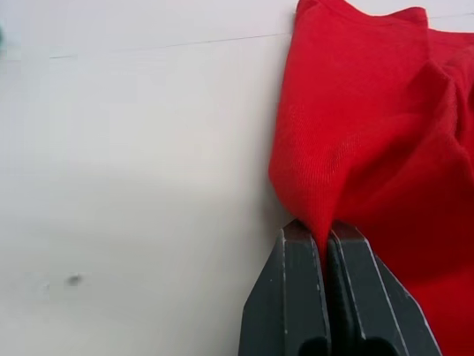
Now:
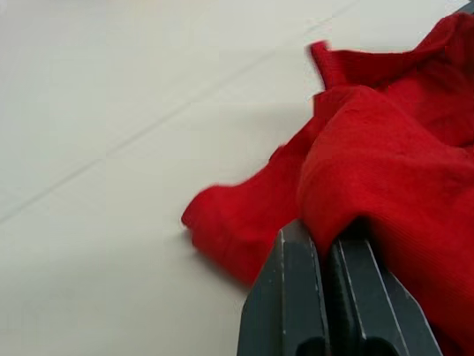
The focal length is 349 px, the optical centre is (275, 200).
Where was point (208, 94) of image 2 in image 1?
hidden
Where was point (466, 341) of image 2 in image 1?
on the gripper
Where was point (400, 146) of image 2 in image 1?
moved
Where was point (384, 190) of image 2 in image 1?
moved
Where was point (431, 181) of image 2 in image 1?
moved
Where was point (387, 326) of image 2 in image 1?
on the gripper
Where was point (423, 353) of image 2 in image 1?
on the gripper
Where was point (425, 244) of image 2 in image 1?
on the gripper
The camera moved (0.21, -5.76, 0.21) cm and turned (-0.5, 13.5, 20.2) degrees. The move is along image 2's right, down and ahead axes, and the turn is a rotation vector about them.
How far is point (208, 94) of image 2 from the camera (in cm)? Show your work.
Same point in image 1: hidden, so can't triangulate
Estimated depth: about 26.6 cm
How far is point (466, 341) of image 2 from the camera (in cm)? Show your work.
Same point in image 1: it moves with the camera, so can't triangulate
Estimated depth: about 7.5 cm
